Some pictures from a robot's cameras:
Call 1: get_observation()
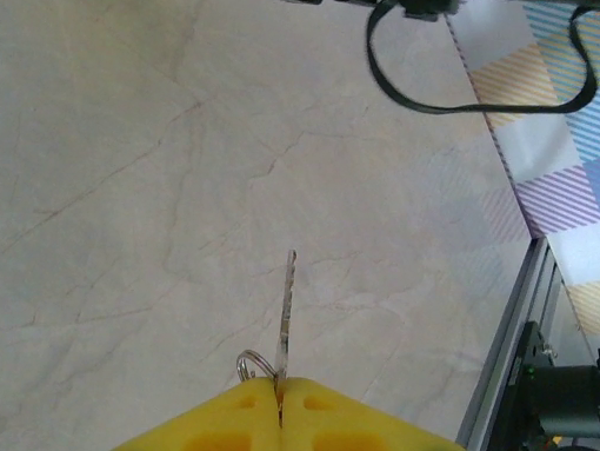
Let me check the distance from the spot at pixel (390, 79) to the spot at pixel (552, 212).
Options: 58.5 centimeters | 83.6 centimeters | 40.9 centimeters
40.9 centimeters

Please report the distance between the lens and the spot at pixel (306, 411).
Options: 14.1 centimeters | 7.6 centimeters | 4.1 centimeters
7.6 centimeters

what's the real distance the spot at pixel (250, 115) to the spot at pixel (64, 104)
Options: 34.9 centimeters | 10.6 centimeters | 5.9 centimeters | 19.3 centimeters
10.6 centimeters

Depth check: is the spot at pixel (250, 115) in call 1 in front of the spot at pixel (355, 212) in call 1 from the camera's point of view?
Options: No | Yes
Yes

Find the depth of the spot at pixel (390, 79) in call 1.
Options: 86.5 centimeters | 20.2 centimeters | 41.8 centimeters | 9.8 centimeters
41.8 centimeters

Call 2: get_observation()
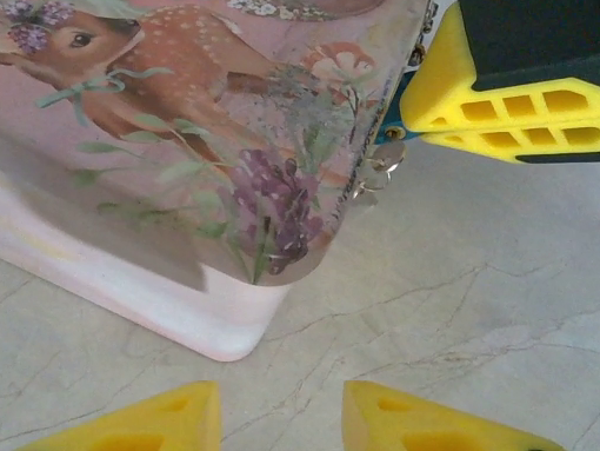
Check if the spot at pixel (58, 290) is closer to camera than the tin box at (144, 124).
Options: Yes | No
No

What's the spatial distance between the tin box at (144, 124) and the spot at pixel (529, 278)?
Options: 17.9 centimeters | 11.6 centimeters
17.9 centimeters

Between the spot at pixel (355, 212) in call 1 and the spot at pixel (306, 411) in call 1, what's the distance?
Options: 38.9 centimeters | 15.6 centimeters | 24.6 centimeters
24.6 centimeters

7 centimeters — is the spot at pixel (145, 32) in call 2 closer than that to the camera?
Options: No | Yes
No

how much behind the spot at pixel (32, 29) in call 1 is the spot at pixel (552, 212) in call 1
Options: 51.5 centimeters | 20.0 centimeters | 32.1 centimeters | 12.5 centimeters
51.5 centimeters

